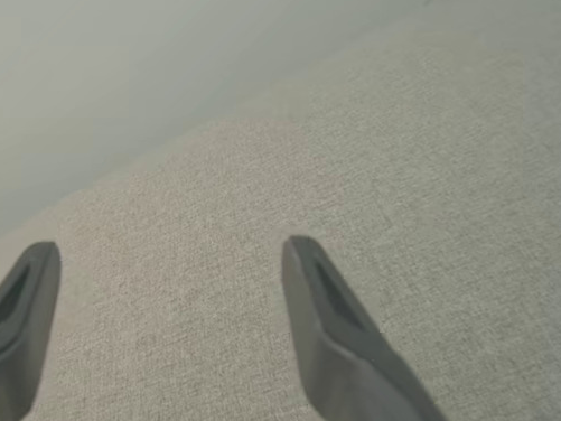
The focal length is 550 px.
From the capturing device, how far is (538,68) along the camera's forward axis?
1.029 ft

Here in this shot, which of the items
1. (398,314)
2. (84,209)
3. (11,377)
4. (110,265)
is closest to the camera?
(11,377)

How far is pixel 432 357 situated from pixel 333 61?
0.288 meters

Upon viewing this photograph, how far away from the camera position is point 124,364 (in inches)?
10.42

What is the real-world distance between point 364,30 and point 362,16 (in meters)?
0.019

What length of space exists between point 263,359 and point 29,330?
167mm

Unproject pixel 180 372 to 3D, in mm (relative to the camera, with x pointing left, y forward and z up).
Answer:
(46, 248, -74)

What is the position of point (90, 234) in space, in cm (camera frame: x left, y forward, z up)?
(13.8, 38.2, -1.8)

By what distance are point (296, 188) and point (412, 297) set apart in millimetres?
104

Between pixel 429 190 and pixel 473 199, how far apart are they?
0.021 m

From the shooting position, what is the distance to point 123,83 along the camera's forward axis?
0.712 meters

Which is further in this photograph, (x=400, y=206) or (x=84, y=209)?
(x=84, y=209)

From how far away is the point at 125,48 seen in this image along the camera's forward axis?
2.248 feet

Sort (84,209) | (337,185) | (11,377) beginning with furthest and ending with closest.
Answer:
(84,209) → (337,185) → (11,377)

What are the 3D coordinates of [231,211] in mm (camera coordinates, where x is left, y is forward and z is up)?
(30, 325, -1)

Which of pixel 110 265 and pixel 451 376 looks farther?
pixel 110 265

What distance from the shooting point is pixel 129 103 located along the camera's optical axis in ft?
2.396

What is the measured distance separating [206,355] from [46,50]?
0.566 meters

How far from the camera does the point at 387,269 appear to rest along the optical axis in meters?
0.249

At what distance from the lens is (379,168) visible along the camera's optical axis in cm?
30.1

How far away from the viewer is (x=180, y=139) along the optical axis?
46.0 cm

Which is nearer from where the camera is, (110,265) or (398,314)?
(398,314)

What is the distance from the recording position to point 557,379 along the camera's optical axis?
0.638 feet
